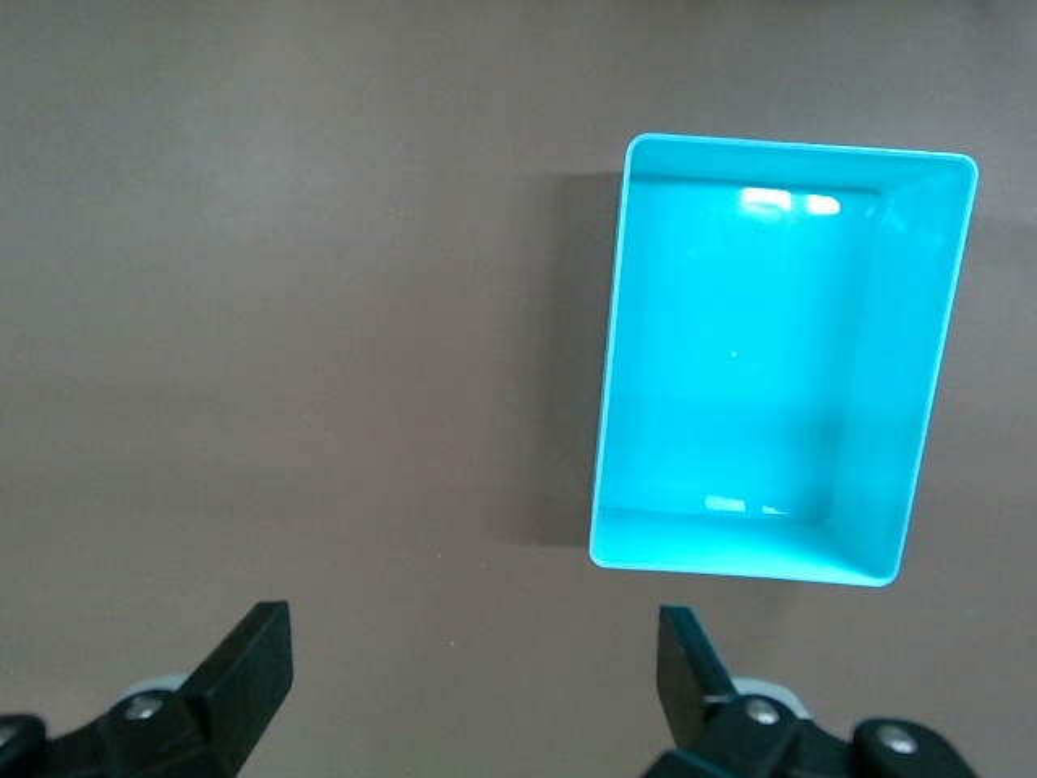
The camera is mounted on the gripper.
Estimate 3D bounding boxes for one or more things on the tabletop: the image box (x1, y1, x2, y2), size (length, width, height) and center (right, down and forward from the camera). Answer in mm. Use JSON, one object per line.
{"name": "blue plastic tray", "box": [590, 135, 977, 585], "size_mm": [317, 229, 98], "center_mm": [191, -21, 503]}

